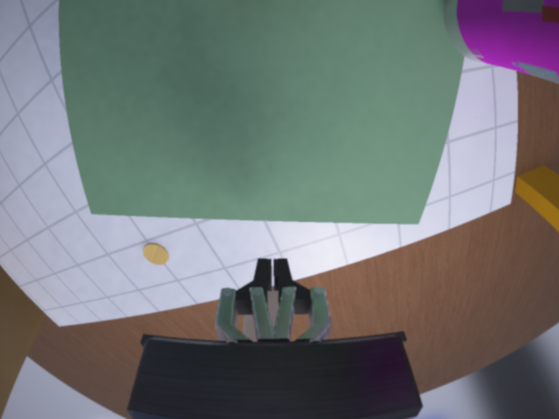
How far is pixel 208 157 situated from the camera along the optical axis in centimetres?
17.3

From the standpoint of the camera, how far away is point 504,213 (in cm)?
136.6

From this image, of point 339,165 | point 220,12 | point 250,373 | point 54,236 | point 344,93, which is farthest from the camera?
point 54,236

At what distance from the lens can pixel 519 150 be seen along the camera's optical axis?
113.7 centimetres

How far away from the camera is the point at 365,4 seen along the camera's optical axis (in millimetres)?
124

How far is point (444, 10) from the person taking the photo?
12.0 cm

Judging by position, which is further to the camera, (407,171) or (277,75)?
(407,171)

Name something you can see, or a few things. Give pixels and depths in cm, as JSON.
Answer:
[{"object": "coin", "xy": [156, 254], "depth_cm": 21.4}]

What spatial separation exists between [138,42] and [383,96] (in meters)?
0.151

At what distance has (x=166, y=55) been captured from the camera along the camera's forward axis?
136 millimetres

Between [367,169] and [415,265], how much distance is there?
160.5 cm

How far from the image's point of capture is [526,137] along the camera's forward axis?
1.093 meters

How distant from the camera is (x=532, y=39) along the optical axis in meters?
0.069

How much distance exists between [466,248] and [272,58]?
1.836m

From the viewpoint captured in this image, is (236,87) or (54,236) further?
(54,236)

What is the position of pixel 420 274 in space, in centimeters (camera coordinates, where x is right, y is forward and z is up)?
(89.5, 159.2, -41.2)

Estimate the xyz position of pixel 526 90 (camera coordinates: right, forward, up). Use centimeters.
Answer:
(127.6, 95.0, 61.7)

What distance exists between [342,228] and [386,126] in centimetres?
8.3
